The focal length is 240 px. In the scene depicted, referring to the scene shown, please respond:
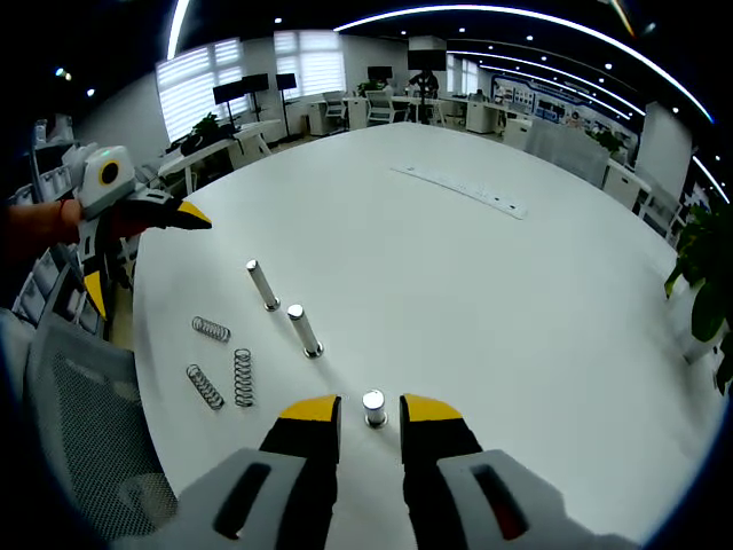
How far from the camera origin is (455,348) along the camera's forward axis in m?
0.20

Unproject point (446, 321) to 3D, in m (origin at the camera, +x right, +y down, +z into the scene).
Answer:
(0.071, 0.036, 0.221)

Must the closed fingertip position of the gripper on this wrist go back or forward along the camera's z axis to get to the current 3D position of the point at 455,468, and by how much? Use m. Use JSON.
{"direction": "back", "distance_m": 0.074}

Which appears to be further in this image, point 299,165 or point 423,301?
point 299,165

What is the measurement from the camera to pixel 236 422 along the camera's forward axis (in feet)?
0.51

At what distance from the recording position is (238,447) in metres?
0.14

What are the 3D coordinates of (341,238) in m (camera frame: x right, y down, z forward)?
(-0.039, -0.060, 0.318)

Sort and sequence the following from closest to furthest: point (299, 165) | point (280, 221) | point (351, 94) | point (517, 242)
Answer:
point (517, 242), point (280, 221), point (299, 165), point (351, 94)

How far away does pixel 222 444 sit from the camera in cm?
14.1

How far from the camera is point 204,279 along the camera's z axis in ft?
0.92

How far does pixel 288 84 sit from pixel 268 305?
4.98 m

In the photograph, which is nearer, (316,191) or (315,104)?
(316,191)

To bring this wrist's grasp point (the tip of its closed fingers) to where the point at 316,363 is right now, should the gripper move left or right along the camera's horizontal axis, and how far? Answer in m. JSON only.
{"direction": "left", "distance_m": 0.051}

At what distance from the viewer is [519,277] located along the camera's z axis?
25.4cm

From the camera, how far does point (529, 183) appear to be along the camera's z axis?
1.522 ft

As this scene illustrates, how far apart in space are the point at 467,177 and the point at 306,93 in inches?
199.08

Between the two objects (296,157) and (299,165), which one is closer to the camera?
(299,165)

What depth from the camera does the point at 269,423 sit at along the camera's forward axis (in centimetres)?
15.8

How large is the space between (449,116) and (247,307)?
21.852 ft

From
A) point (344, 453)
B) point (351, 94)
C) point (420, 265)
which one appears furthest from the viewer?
point (351, 94)

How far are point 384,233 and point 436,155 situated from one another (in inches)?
16.30

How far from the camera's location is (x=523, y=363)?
0.18 m

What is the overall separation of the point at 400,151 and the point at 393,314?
54.6 cm

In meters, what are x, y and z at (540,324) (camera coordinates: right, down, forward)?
(0.177, 0.043, 0.206)

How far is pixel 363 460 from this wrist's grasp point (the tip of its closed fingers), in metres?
0.07

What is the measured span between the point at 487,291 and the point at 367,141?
677 mm

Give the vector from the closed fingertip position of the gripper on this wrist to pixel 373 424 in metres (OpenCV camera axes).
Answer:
(-0.002, 0.043, 0.033)
